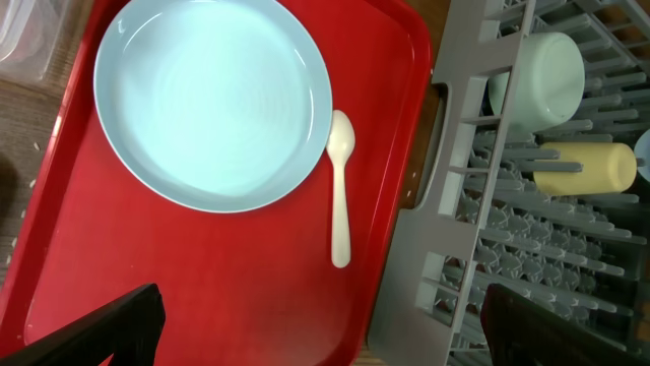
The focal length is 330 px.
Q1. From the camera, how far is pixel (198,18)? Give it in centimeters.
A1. 26.7 cm.

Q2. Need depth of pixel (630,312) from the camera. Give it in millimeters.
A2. 474 mm.

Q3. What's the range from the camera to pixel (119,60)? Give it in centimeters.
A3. 24.2 cm.

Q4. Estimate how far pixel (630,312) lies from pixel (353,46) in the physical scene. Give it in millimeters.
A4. 546 mm.

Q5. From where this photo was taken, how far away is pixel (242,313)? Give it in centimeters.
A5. 30.1 cm.

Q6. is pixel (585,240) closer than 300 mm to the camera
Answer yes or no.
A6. No.

